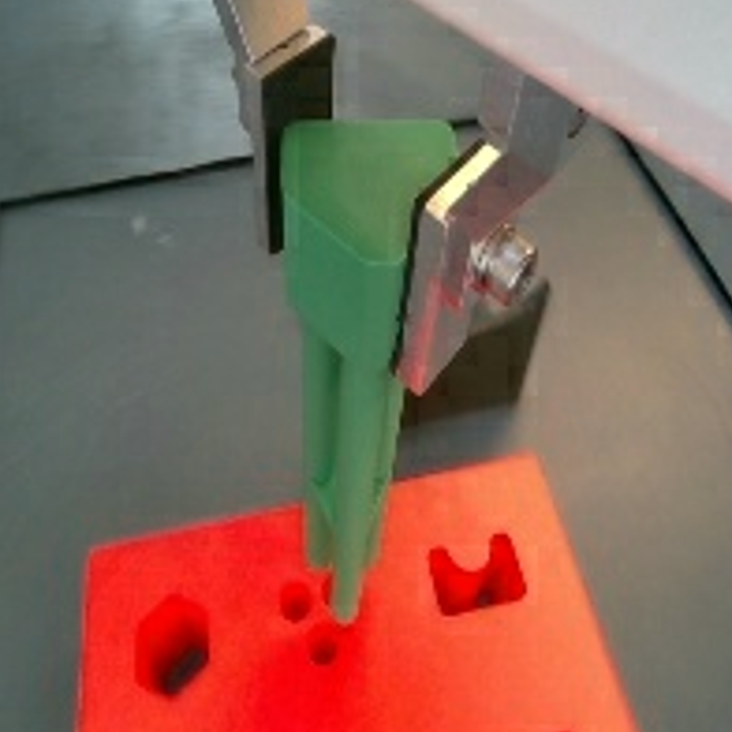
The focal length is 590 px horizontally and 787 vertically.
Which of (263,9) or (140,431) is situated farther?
(140,431)

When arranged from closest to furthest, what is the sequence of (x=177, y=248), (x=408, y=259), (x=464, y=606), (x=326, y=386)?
(x=408, y=259) < (x=326, y=386) < (x=464, y=606) < (x=177, y=248)

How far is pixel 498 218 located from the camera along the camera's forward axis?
0.368 ft

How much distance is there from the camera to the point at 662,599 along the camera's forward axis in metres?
0.326

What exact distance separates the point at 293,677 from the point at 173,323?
0.762 ft

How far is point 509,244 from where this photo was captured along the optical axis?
111mm

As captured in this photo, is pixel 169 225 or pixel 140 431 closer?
pixel 140 431

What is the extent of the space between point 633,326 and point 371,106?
9.91 inches

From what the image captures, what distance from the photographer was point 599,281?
0.448 meters

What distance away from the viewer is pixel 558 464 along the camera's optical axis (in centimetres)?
36.7

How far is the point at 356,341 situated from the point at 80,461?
28.6 cm

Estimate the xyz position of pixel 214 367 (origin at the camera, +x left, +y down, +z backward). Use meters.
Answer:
(0.103, 0.001, -0.393)

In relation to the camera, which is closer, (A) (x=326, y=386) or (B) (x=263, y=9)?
(B) (x=263, y=9)

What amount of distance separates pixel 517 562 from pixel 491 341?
0.341ft

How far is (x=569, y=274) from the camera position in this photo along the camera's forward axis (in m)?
0.450

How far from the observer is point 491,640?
26.0 cm

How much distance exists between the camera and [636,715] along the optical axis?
29.5 cm

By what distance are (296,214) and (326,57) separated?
0.032 meters

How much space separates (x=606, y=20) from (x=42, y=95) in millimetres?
491

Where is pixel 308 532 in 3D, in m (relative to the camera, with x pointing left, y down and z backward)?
(0.022, 0.047, -0.216)

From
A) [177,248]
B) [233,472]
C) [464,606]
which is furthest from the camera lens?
[177,248]

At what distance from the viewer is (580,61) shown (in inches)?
2.79

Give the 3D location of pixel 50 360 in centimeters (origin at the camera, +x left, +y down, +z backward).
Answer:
(22.0, -0.3, -39.1)
